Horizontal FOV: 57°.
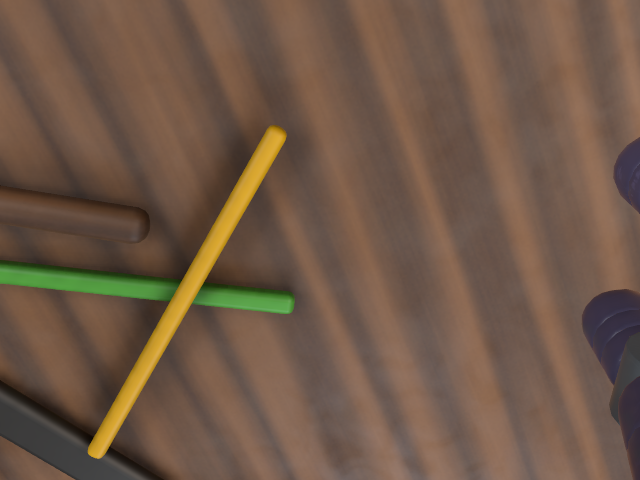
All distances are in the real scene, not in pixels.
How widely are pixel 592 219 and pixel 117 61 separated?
331 millimetres

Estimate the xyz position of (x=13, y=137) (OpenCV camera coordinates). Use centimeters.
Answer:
(-19.9, -6.7, 38.1)

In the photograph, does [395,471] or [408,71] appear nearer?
[408,71]

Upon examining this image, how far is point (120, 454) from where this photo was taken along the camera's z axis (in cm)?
45.6

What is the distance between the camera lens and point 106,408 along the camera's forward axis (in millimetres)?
449

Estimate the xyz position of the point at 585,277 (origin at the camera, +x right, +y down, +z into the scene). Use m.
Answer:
(0.189, 0.027, 0.418)

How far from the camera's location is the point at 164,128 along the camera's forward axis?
0.38m

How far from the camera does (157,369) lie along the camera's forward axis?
43.8 cm

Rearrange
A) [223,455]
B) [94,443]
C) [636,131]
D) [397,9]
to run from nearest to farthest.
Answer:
[397,9] < [636,131] < [94,443] < [223,455]

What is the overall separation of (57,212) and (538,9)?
1.069 ft

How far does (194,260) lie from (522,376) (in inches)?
10.20

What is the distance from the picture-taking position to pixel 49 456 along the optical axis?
0.44m

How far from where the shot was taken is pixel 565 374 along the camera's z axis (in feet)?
1.46

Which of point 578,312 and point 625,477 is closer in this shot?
point 578,312

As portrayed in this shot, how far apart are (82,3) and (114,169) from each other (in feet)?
0.34

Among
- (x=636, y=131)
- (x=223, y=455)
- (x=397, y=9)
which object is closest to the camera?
(x=397, y=9)

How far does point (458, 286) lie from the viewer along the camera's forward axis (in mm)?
419

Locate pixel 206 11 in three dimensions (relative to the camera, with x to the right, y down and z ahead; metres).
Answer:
(-0.069, -0.139, 0.358)

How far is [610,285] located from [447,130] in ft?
0.55

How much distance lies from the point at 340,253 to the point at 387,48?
0.456 feet

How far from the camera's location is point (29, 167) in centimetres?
38.8

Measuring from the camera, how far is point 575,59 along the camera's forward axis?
370mm

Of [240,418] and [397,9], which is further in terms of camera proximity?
[240,418]
